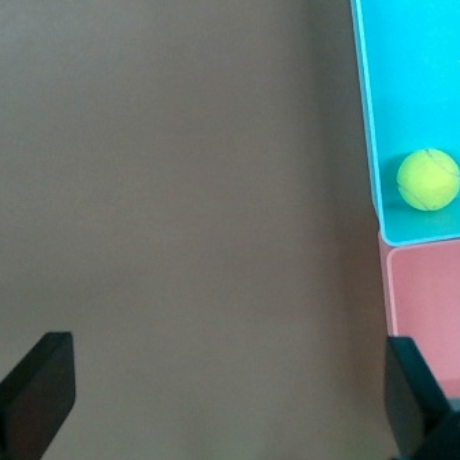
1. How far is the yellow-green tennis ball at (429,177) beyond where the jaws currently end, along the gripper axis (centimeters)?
Looks like 38.5 cm.
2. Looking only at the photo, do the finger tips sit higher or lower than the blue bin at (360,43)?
The finger tips are lower in the photo.
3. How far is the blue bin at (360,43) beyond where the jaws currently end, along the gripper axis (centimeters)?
Looks like 34.8 cm.
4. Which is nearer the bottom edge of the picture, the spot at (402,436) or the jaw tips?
The spot at (402,436) is closer to the bottom edge than the jaw tips.
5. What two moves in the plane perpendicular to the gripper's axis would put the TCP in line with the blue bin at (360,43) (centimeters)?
You'd move 10.0 cm right and 12.5 cm up.
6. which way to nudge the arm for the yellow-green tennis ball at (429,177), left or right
That's right.
